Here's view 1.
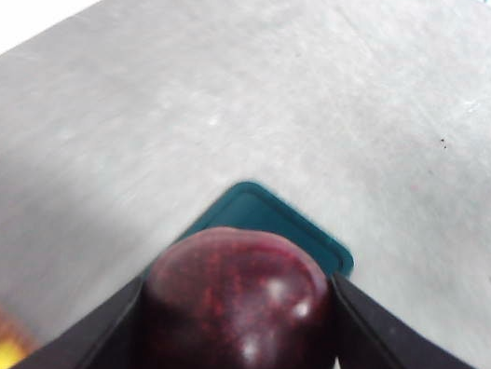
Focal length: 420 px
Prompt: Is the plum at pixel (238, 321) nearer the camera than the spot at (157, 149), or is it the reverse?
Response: The plum at pixel (238, 321), it seems.

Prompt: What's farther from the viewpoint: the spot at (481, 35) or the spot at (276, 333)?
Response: The spot at (481, 35) lies farther out.

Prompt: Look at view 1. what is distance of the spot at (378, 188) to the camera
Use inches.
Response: It's about 20.6 inches away.

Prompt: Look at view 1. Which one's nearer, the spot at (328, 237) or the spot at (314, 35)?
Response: The spot at (328, 237) is nearer the lens.

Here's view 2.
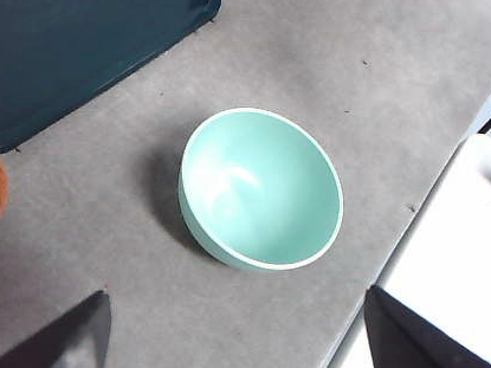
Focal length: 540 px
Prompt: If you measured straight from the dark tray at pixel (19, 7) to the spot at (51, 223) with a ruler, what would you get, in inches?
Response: It comes to 6.9 inches.

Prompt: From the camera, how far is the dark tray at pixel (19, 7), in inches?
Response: The dark tray at pixel (19, 7) sits about 16.0 inches away.

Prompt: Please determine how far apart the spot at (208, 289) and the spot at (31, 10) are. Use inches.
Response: Roughly 9.8 inches in a straight line.

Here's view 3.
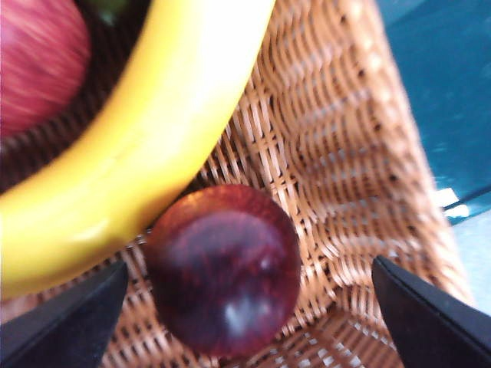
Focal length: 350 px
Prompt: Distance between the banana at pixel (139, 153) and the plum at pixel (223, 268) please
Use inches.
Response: approx 1.9 inches

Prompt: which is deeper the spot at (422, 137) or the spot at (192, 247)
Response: Farther: the spot at (422, 137)

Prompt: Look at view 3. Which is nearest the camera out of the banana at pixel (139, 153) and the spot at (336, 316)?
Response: The banana at pixel (139, 153) is closest.

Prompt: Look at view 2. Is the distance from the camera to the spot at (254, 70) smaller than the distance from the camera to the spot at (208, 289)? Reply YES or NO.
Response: NO

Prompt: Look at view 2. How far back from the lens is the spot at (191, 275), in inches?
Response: 14.8 inches from the camera.

